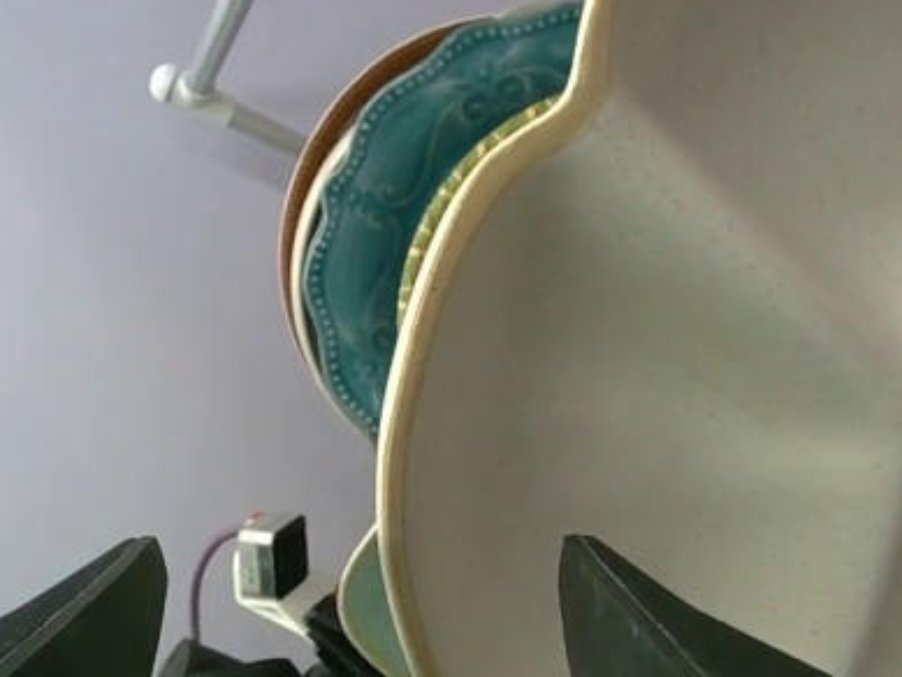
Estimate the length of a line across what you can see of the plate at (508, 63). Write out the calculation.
Actual span: about 15.2 cm
Edges: (320, 363), (508, 14)
Apparent span = sqrt((508 - 320)^2 + (363 - 14)^2) = 396 px
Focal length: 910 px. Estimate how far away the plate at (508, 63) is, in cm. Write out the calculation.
Depth = focal length * actual span / apparent span = 910 * 15.2 / 396 = 34.9 cm
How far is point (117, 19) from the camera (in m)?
0.762
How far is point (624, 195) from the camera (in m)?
0.144
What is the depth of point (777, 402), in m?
0.180
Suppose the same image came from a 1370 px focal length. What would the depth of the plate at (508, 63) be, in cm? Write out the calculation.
Depth = focal length * actual span / apparent span = 1370 * 15.2 / 396 = 52.6 cm
